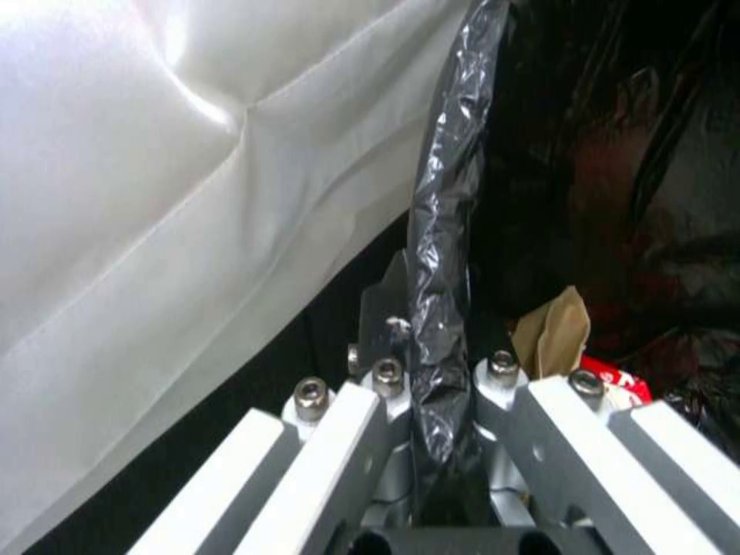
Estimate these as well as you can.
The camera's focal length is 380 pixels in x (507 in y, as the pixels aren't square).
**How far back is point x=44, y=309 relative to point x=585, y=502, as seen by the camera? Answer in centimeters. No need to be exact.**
3 centimeters

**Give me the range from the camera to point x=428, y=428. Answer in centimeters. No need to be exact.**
9 centimeters

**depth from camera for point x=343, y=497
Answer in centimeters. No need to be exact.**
7 centimeters

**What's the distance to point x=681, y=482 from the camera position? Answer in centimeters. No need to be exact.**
7 centimeters

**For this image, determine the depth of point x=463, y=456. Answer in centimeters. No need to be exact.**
9 centimeters

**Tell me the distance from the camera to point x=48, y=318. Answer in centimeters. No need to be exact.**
10 centimeters

